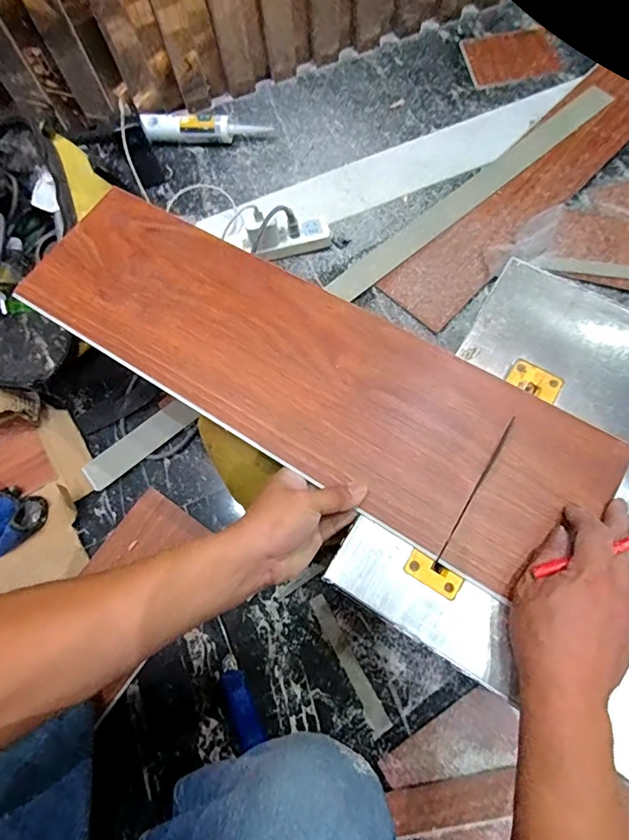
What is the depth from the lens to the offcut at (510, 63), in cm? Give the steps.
Opposite edges: (465, 65), (556, 49)
True size across the view ≈ 20.3 cm
Size in the image = √((556 − 465)² + (65 − 49)²) = 92 px
Focal length ≈ 470 px
Depth = focal length × true size ÷ size in the image = 470 × 20.3 ÷ 92 = 103.7 cm
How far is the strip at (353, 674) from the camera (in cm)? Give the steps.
Opposite edges: (315, 596), (384, 733)
True size across the view ≈ 21.1 cm
Size in the image = √((384 − 315)² + (733 − 596)²) = 153 px
Depth = focal length × true size ÷ size in the image = 470 × 21.1 ÷ 153 = 64.8 cm
